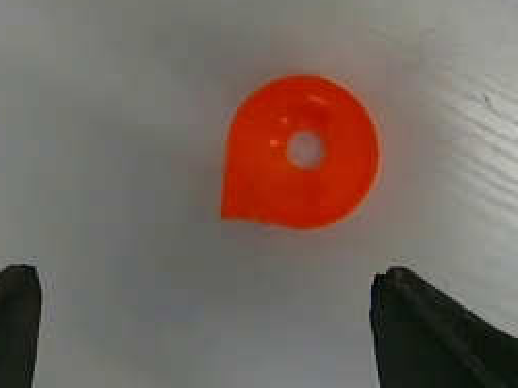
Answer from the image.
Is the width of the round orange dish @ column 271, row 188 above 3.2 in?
No.
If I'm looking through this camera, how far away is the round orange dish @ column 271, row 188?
It's 10.2 in away.
